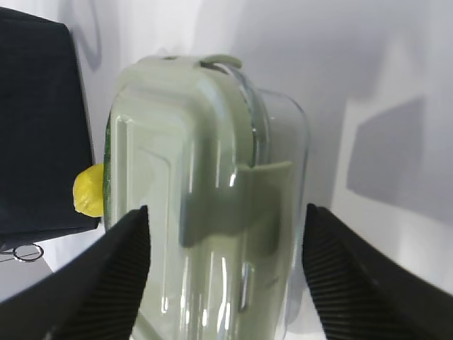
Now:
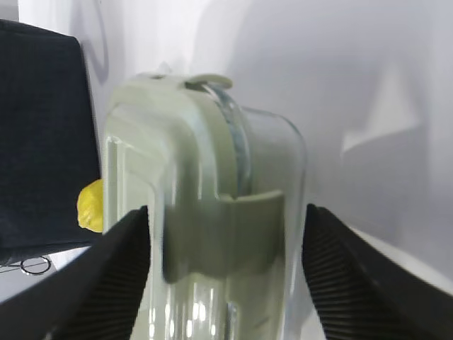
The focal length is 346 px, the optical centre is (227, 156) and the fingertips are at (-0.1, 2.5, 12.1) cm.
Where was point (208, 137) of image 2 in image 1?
[227, 112]
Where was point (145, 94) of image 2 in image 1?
[158, 74]
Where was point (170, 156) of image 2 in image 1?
[188, 132]
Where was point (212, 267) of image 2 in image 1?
[230, 229]
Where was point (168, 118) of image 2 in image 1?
[185, 96]
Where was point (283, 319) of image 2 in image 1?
[286, 287]
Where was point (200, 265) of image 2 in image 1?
[217, 229]
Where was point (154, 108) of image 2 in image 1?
[168, 86]
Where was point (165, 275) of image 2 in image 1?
[183, 240]
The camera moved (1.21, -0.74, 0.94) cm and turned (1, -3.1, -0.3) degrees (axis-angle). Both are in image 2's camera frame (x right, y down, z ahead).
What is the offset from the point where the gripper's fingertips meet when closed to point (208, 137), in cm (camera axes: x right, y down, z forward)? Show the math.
In image 1: (227, 112)
Lens distortion: small
Without the rotation = (227, 112) rotated by (-1, 3.1, 0.3) degrees = (246, 118)
Parallax in x = 246 - 208 = 38 px
Pixels from centre = 246 - 227 = 19 px
Depth = (focal length · move right - pixels from centre · move ahead) / parallax = (346 · 1.21 - 19 · 0.94) / 38 = (418.66 - 17.86) / 38 = 400.8 / 38 = 10.5 cm
Right of the camera = (x - centre x) · depth / focal length = (208 - 227) · 10.5 / 346 = -0.6 cm
Down from the camera = (y - centre y) · depth / focal length = (137 - 156) · 10.5 / 346 = -0.6 cm
From the fingertips = (right, down, depth) - fingertips = (-0.6, -0.6, 10.5) - (-0.1, 2.5, 12.1) = (-0.5, -3.1, -1.6) cm
Is that point where the fingertips would close? no
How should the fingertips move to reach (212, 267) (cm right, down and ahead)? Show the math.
In image 1: (230, 229)
Lens distortion: small
Without the rotation = (230, 229) rotated by (-1, 3.1, 0.3) degrees = (248, 236)
Parallax in x = 248 - 212 = 36 px
Pixels from centre = 248 - 227 = 21 px
Depth = (focal length · move right - pixels from centre · move ahead) / parallax = (346 · 1.21 - 21 · 0.94) / 36 = (418.66 - 19.74) / 36 = 398.92 / 36 = 11.1 cm
Right of the camera = (x - centre x) · depth / focal length = (212 - 227) · 11.1 / 346 = -0.5 cm
Down from the camera = (y - centre y) · depth / focal length = (267 - 156) · 11.1 / 346 = 3.6 cm
From the fingertips = (right, down, depth) - fingertips = (-0.5, 3.6, 11.1) - (-0.1, 2.5, 12.1) = (-0.4, 1.1, -1.0) cm
Is that point where the fingertips would close? yes
